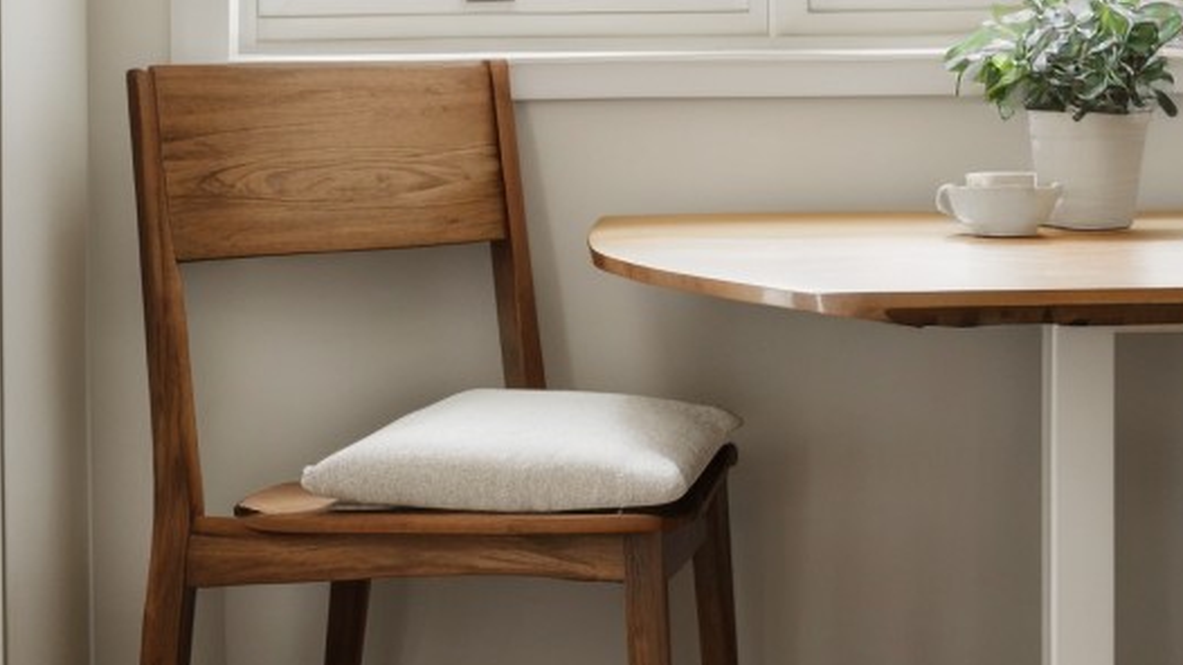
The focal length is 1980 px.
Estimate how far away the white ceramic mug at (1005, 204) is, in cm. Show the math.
Edges: (935, 199), (1059, 199)
Real size ≈ 12.9 cm
Size in the image = 1059 - 935 = 124 px
Depth = focal length · real size / size in the image = 1980 · 12.9 / 124 = 206.0 cm
